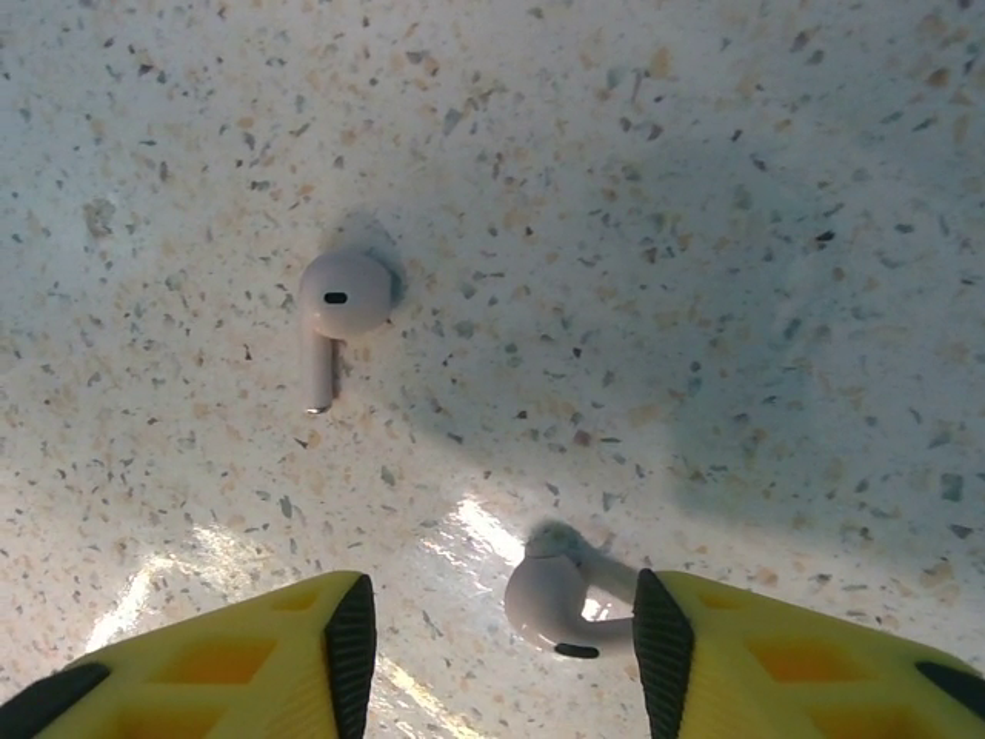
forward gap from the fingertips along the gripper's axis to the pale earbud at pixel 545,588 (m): 0.013
